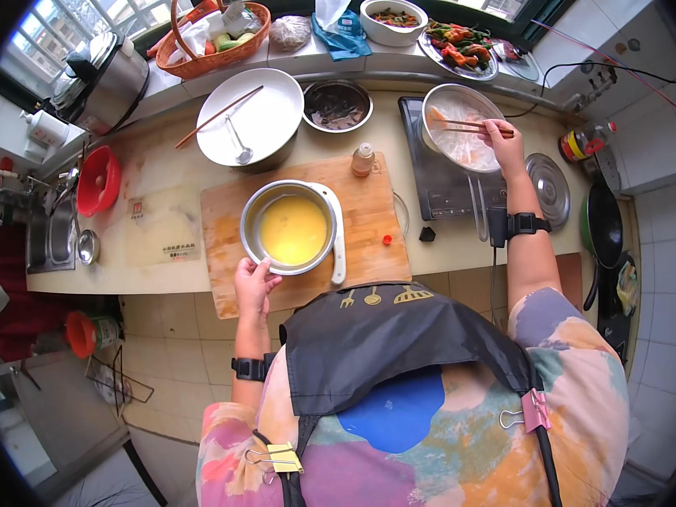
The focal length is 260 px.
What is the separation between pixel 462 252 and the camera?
62.8 centimetres

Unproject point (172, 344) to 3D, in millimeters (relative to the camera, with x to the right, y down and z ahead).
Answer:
(-1059, 579, 1339)

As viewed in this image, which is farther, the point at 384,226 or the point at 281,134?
the point at 384,226

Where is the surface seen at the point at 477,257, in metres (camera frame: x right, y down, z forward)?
(0.376, 0.011, 0.628)

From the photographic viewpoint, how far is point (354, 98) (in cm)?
62.1

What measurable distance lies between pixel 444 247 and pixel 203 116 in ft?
2.23

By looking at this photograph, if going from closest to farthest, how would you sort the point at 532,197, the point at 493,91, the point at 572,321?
the point at 572,321 < the point at 532,197 < the point at 493,91

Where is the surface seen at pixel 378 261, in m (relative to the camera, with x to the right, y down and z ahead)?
(0.094, 0.020, 0.605)

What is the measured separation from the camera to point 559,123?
701mm

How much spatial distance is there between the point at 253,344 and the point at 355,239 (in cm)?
33.3

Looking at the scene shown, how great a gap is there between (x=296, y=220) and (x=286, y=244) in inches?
2.18

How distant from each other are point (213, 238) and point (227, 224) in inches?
2.08

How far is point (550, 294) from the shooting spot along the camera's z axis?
25.7 cm

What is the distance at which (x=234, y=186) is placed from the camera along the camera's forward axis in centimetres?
61.8

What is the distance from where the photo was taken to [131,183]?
0.62m

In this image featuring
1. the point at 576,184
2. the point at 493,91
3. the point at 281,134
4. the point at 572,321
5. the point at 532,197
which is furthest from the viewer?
the point at 576,184

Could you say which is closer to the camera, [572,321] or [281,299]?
[572,321]

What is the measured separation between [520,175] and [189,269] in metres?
0.78

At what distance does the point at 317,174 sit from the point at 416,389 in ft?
1.78

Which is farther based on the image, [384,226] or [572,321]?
[384,226]

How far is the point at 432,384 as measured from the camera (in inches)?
7.16

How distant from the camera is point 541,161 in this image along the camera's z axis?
0.62 metres

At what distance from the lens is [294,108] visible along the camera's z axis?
48.1 centimetres
